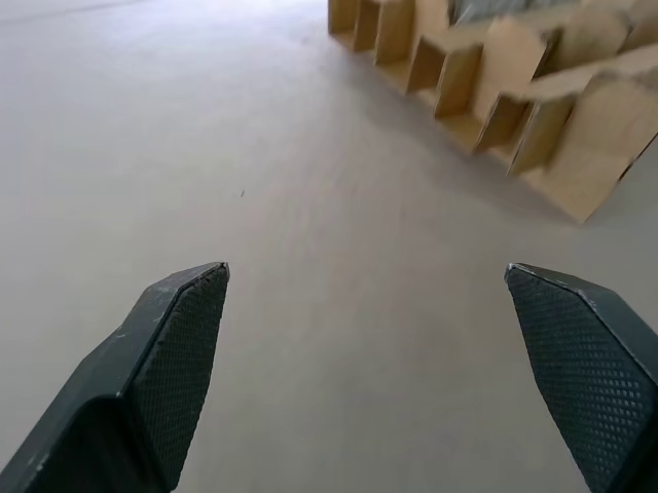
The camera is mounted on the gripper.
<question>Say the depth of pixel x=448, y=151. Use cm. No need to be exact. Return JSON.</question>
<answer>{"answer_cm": 19}</answer>
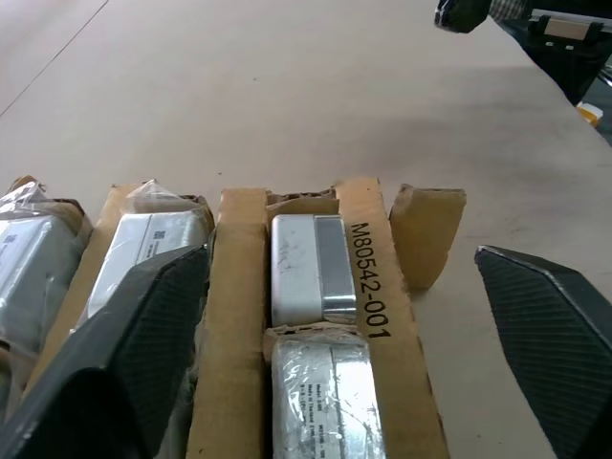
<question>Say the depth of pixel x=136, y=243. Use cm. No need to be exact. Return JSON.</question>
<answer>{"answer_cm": 12}</answer>
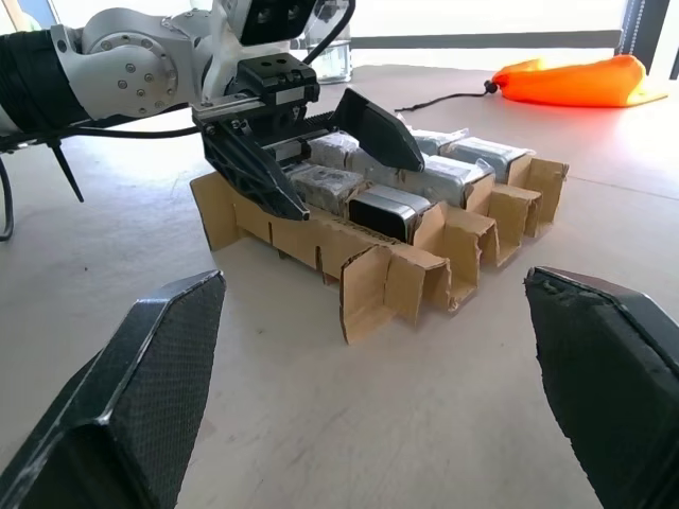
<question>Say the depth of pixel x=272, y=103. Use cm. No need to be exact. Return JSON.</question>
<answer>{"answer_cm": 24}</answer>
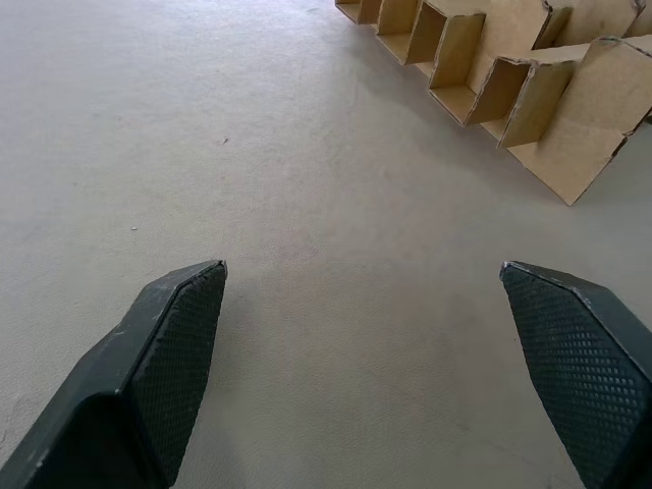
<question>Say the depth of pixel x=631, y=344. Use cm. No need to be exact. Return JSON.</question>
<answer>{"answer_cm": 6}</answer>
